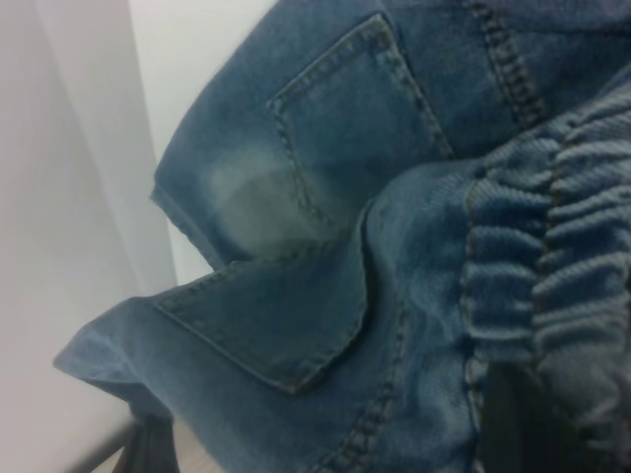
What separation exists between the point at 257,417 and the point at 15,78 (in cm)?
41.1

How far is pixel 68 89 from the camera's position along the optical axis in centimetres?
50.9

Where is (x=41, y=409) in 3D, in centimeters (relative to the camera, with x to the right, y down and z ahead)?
(-34.3, 21.4, 77.2)

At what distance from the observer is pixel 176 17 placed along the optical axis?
1.141ft

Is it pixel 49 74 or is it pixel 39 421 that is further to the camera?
pixel 39 421

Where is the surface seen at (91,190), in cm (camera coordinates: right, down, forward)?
(-22.0, -5.2, 60.5)

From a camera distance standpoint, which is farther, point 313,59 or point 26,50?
point 26,50

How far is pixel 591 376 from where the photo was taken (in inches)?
4.59

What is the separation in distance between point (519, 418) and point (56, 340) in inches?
27.56

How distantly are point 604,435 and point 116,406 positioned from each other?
0.907m

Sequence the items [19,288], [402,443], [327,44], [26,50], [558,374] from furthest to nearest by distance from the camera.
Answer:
1. [19,288]
2. [26,50]
3. [327,44]
4. [402,443]
5. [558,374]

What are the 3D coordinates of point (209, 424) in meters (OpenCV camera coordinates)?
(-0.031, 0.056, 0.185)

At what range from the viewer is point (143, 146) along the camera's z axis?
501 millimetres

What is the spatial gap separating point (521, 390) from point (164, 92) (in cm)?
36.2

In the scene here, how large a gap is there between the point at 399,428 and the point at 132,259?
612 mm

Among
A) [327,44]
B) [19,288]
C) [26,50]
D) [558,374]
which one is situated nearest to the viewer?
[558,374]

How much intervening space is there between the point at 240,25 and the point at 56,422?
691 mm

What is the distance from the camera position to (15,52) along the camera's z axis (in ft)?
1.522

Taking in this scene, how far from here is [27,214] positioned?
1.854ft

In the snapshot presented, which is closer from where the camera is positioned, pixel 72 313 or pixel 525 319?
pixel 525 319

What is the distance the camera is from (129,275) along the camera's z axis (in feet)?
2.406

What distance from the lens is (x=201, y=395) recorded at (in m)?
0.192

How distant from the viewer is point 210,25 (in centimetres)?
32.9
